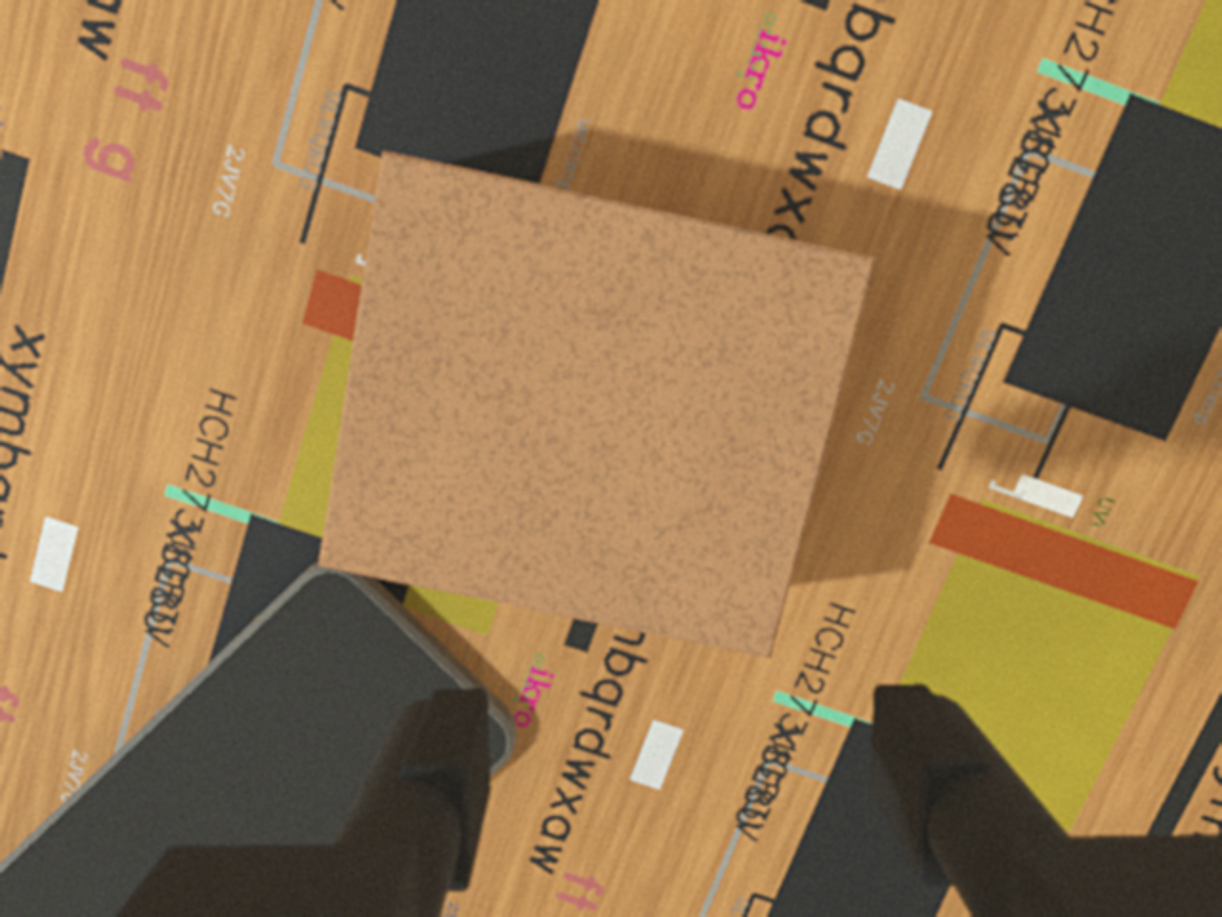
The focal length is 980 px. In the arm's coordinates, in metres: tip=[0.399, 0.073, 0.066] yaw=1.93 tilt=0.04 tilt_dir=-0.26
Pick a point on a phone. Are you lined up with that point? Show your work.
Phone: at (247, 747)
Spot straight below the gripper: (662, 570)
Error right in the image ≈ -0.110 m
Error up in the image ≈ -0.061 m
Image right, in the arm's axes = (cos(yaw), sin(yaw)) = (cos(1.93), sin(1.93)) = (-0.352, 0.936)
Image up, in the arm's axes = (-sin(yaw), cos(yaw)) = (-0.936, -0.352)
Move = error right × image right + error up × image up = -0.110 × (-0.352, 0.936) + (-0.061) × (-0.936, -0.352) = (0.096, -0.081) m
Target = tip + move = (0.399, 0.073) + (0.096, -0.081) = (0.495, -0.008) m
Distance to move = √(0.096² + (-0.081)²) = 0.126 m
Lined up (within 0.02 m)? 0.126 ≥ 0.02, so no
